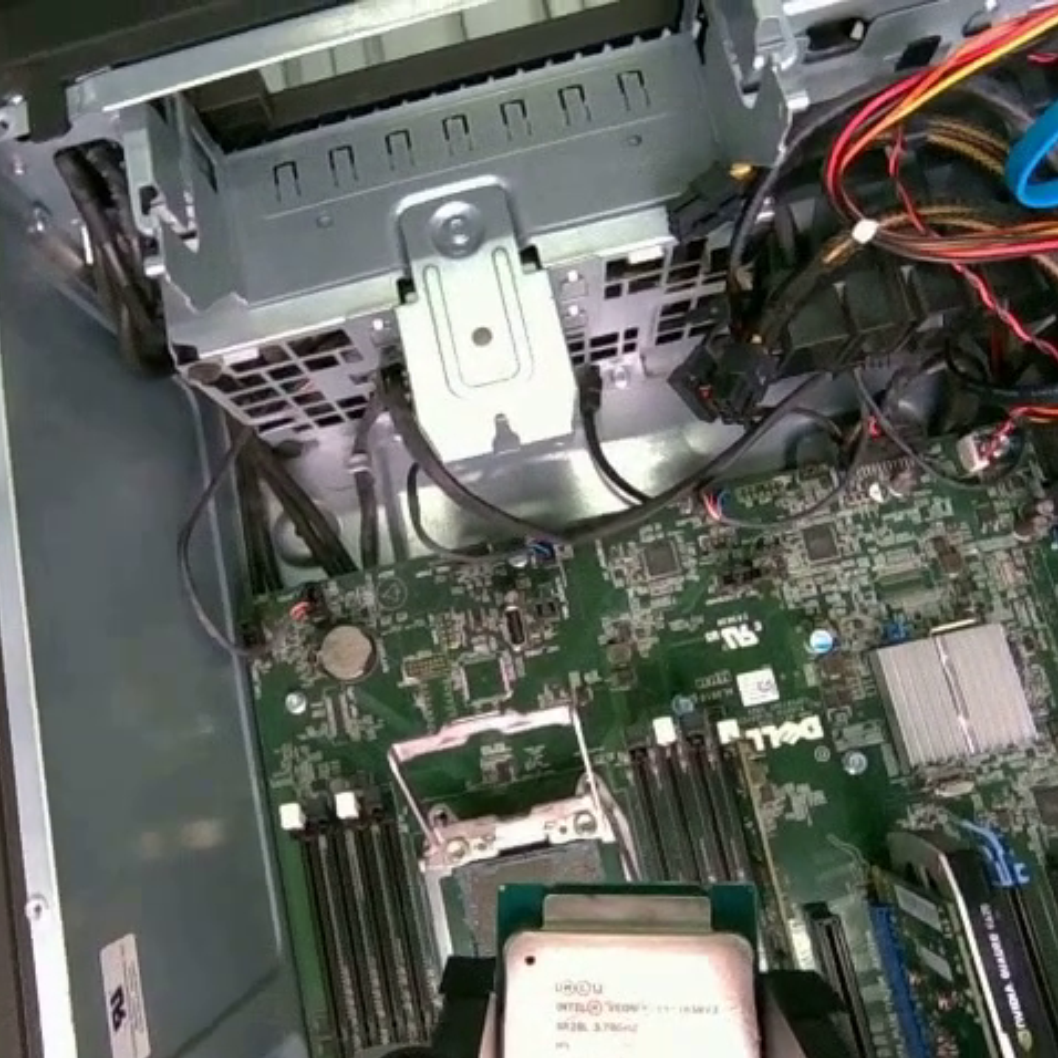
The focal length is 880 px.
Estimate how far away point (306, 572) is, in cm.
35.8
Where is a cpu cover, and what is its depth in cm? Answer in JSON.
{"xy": [490, 773], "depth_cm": 32.1}
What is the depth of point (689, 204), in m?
0.252
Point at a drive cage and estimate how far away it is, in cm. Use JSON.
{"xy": [476, 313], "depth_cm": 26.4}
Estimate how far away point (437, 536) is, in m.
0.350
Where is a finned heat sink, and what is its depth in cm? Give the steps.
Location: (955, 693)
Opposite edges: (889, 714), (1019, 677)
Size in the image = √((1019 − 889)² + (714 − 677)²) = 135 px
Real size ≈ 4.6 cm
Depth = focal length × real size ÷ size in the image = 880 × 4.6 ÷ 135 = 30.0 cm
